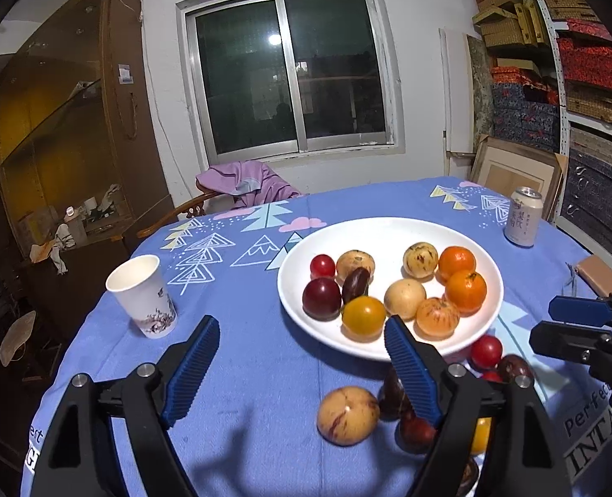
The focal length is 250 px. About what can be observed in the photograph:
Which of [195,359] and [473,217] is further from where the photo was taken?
[473,217]

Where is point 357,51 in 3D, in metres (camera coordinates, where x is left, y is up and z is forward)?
(-0.309, 1.153, 1.131)

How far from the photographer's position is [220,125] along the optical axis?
1.31 meters

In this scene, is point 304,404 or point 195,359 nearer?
point 195,359

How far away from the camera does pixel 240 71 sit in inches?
45.85

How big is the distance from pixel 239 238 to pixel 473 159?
1.58m

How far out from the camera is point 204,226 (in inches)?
20.82

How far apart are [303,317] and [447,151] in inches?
60.13

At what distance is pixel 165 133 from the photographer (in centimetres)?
113.8

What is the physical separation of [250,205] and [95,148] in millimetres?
950

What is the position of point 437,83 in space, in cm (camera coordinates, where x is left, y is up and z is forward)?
(-77.2, 96.8, 110.2)

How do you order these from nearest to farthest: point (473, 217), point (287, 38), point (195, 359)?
point (195, 359) → point (473, 217) → point (287, 38)

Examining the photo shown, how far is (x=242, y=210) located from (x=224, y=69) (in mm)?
1156

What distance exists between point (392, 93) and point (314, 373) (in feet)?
5.01

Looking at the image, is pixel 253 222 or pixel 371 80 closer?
pixel 253 222

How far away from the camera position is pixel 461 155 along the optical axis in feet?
4.19

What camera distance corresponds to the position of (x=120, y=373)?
19.7cm

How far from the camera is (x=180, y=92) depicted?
1049 mm

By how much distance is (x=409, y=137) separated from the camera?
4.211 ft

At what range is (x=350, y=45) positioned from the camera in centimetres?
111.0

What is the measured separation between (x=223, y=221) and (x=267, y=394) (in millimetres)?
416

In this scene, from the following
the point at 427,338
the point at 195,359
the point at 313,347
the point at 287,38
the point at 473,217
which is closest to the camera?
the point at 195,359

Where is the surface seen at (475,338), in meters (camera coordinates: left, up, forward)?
(-0.135, -0.070, 0.160)
